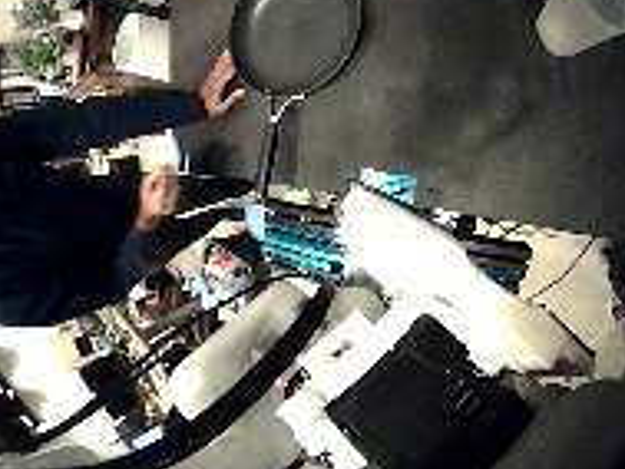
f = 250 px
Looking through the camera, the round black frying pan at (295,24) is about 35.6 cm away.
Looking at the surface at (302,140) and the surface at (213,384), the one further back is the surface at (302,140).
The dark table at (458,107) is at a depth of 31.5 cm.
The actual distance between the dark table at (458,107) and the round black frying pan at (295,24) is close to 31.3 cm.
